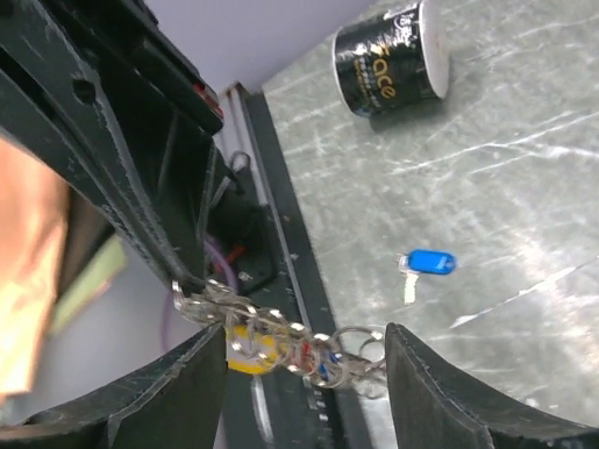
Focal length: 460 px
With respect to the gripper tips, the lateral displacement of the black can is 74 millimeters to the right.
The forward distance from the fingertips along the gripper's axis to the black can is 391 millimeters.
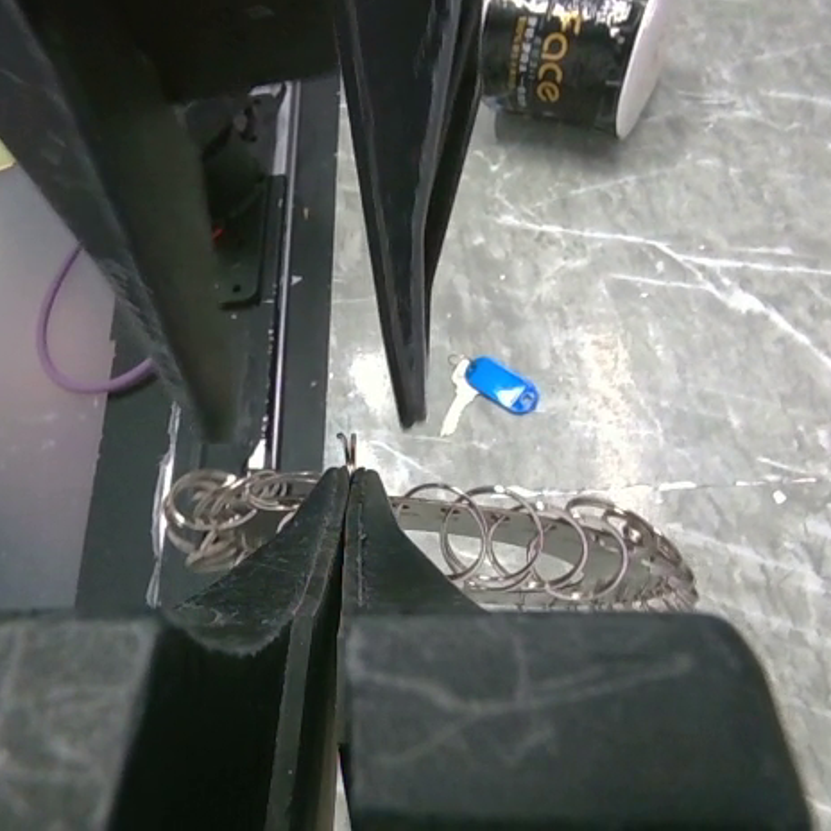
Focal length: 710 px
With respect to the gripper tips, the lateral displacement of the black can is 122 millimeters to the right.
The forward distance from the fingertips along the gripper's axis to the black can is 363 millimeters.
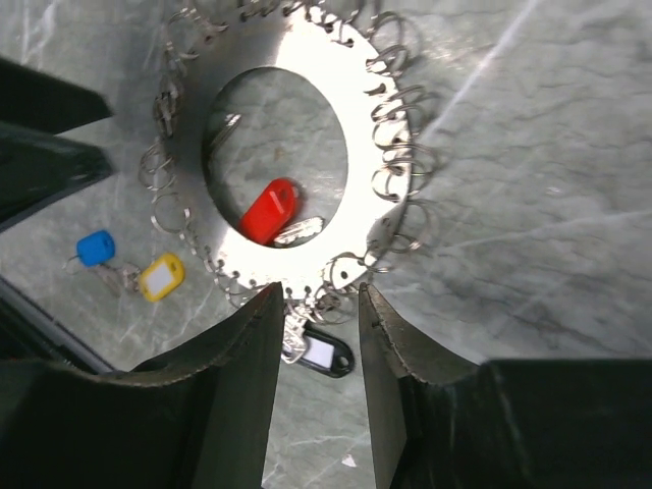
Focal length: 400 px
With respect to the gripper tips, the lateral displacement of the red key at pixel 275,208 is 24 millimeters to the left.
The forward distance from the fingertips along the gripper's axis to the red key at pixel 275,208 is 59 millimeters.
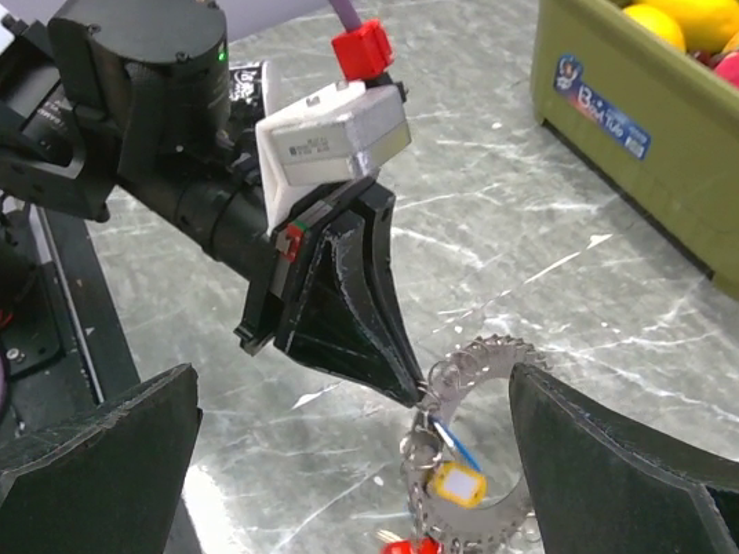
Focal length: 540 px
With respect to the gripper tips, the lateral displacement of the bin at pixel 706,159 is 249 millimeters to the right.
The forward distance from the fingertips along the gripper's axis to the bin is 257 millimeters.
